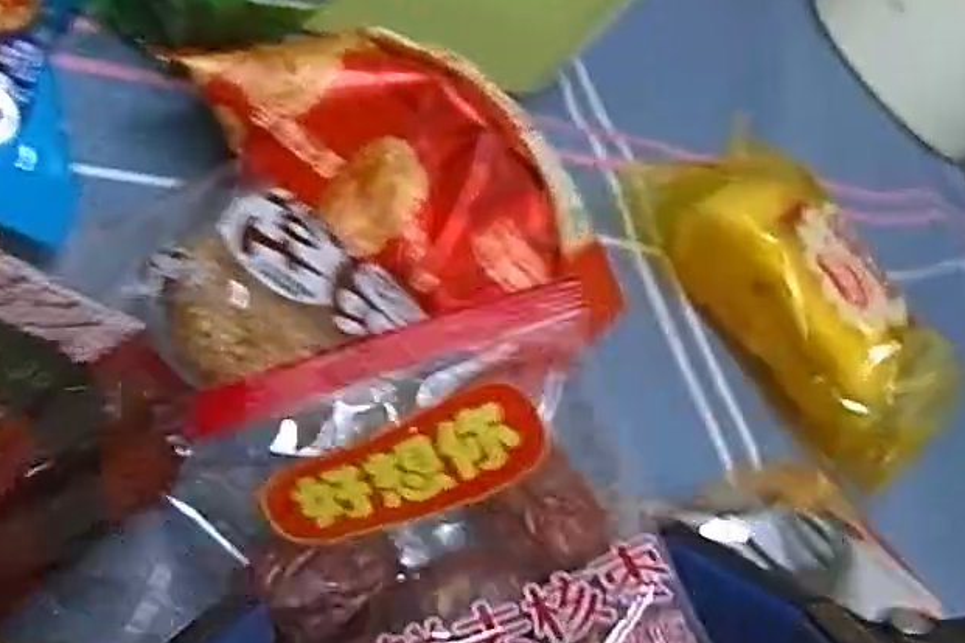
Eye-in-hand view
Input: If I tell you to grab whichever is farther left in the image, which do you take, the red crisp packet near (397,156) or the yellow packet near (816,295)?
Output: the red crisp packet
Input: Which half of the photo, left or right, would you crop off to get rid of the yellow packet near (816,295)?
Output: right
